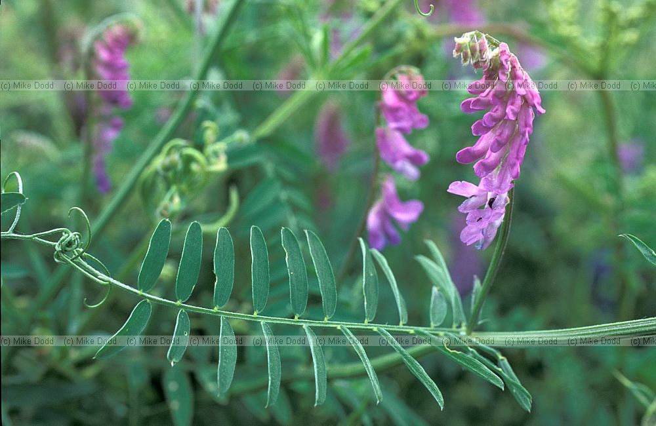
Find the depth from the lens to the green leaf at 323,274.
24.3 cm
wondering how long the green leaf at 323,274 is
2.1 cm
